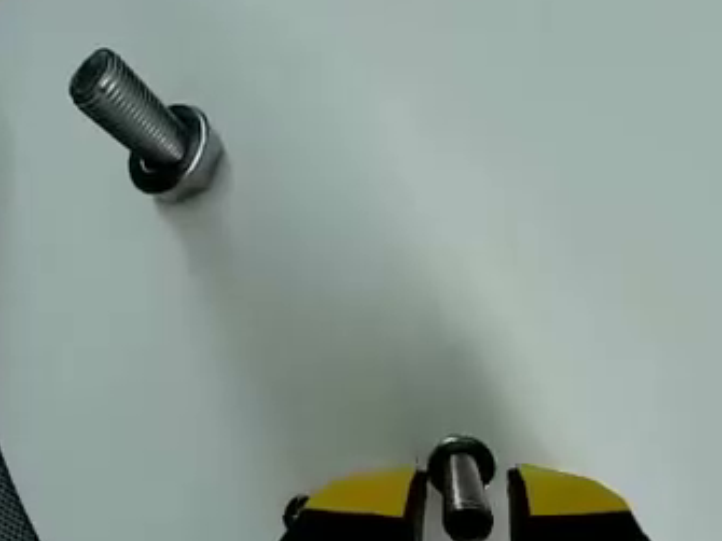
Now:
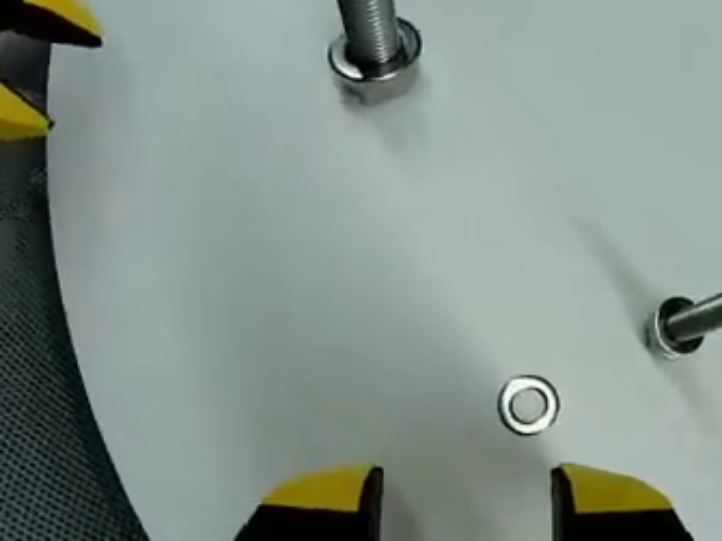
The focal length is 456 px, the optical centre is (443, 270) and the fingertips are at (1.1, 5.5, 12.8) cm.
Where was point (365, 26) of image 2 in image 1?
[143, 135]
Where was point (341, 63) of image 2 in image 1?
[143, 165]
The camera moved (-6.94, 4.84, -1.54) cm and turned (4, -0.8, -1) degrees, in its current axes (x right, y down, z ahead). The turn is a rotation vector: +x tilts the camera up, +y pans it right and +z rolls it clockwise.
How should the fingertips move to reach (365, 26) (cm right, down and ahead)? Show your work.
In image 1: (143, 135)
Lens distortion: too large to triangulate
Estimated depth ≈ 14.1 cm
Right of the camera ≈ -2.7 cm
Down from the camera ≈ -8.5 cm
From the fingertips = (right, down, depth) - fingertips = (-2.7, -8.5, 14.1) - (1.1, 5.5, 12.8) = (-3.8, -14.0, 1.3) cm
Between the fingers? no
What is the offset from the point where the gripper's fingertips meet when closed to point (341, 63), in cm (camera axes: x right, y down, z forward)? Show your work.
In image 1: (143, 165)
Lens distortion: too large to triangulate
Estimated depth ≈ 16.0 cm
Right of the camera ≈ -3.9 cm
Down from the camera ≈ -8.0 cm
From the fingertips = (right, down, depth) - fingertips = (-3.9, -8.0, 16.0) - (1.1, 5.5, 12.8) = (-5.0, -13.5, 3.2) cm
Between the fingers? no
